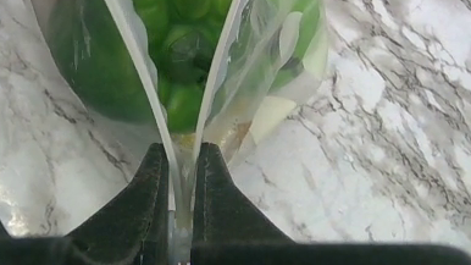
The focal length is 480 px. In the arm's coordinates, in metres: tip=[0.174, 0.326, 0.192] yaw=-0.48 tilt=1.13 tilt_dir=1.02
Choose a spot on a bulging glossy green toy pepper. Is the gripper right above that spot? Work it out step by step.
Bulging glossy green toy pepper: at (164, 28)
Going straight down, the gripper lands at: (162, 188)
Gap right in the picture ≈ -0.008 m
Gap up in the picture ≈ 0.044 m
Picture right, in the arm's axes = (cos(yaw), sin(yaw)) = (cos(-0.48), sin(-0.48)) = (0.887, -0.462)
Picture up, in the arm's axes = (-sin(yaw), cos(yaw)) = (0.462, 0.887)
Move = gap right · picture right + gap up · picture up = -0.008 · (0.887, -0.462) + 0.044 · (0.462, 0.887) = (0.013, 0.043) m
Target = tip + move = (0.174, 0.326) + (0.013, 0.043) = (0.187, 0.369) m
Length of the move = √(0.013² + 0.043²) = 0.045 m
Lined up (within 0.02 m)? 0.045 ≥ 0.02, so no
